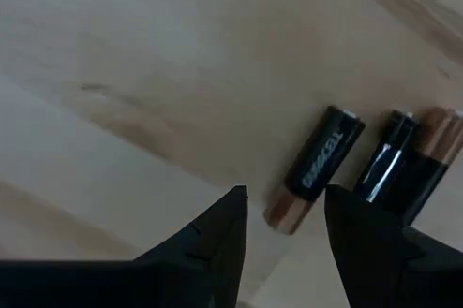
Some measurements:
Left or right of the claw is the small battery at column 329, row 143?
right
